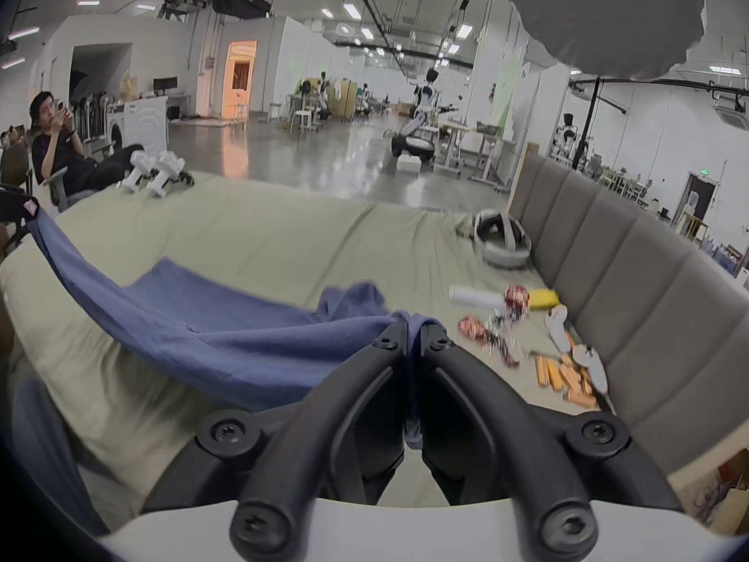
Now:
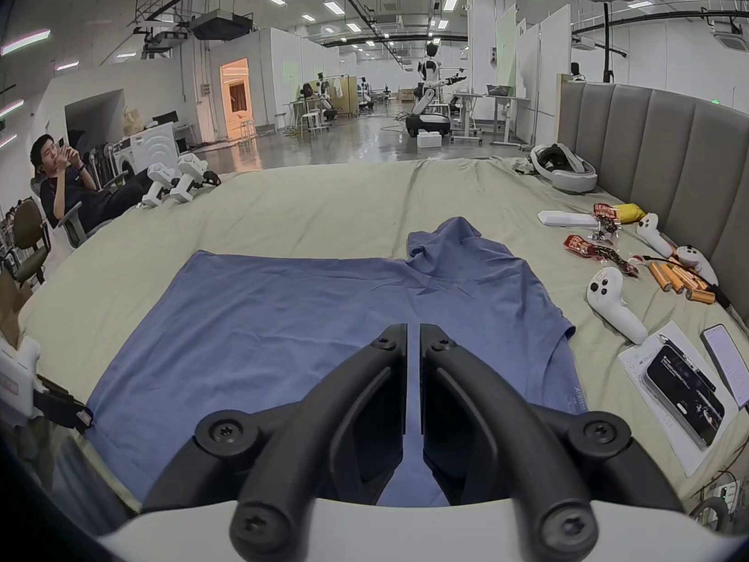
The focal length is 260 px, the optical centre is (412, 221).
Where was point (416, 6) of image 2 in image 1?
[433, 25]
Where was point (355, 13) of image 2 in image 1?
[372, 19]
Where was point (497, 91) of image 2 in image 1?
[486, 129]
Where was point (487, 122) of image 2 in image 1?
[472, 154]
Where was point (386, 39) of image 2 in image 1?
[397, 50]
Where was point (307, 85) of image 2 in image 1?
[307, 82]
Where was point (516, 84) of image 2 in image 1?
[506, 125]
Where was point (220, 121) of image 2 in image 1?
[217, 97]
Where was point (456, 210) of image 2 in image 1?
[375, 270]
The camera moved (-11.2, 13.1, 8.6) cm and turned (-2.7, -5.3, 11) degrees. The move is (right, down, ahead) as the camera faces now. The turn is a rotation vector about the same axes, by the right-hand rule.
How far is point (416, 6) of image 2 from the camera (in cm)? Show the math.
In image 1: (433, 25)
Lens distortion: too large to triangulate
Estimated depth ≈ 580.6 cm
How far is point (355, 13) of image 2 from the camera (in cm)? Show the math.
In image 1: (372, 19)
Lens distortion: too large to triangulate
Estimated depth ≈ 583.4 cm
